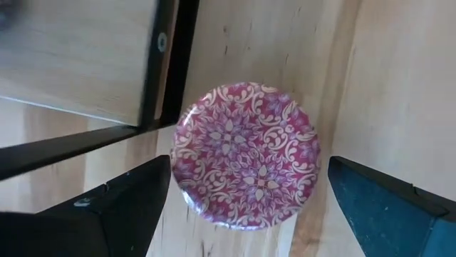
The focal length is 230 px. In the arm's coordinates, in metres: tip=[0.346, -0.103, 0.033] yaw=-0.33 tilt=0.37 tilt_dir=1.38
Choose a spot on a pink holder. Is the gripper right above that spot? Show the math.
Pink holder: pixel (245, 155)
Where the gripper would land: (251, 171)
Offset right in the image ≈ -0.003 m
Offset up in the image ≈ 0.009 m
Image right, in the arm's axes = (cos(yaw), sin(yaw)) = (cos(-0.33), sin(-0.33)) = (0.946, -0.324)
Image up, in the arm's axes = (-sin(yaw), cos(yaw)) = (0.324, 0.946)
Move = offset right × image right + offset up × image up = -0.003 × (0.946, -0.324) + 0.009 × (0.324, 0.946) = (0.000, 0.009) m
Goal = tip + move = (0.346, -0.103) + (0.000, 0.009) = (0.346, -0.094) m
Distance to move = √(0.000² + 0.009²) = 0.009 m
Lined up (within 0.02 m)? 0.009 < 0.02, so yes
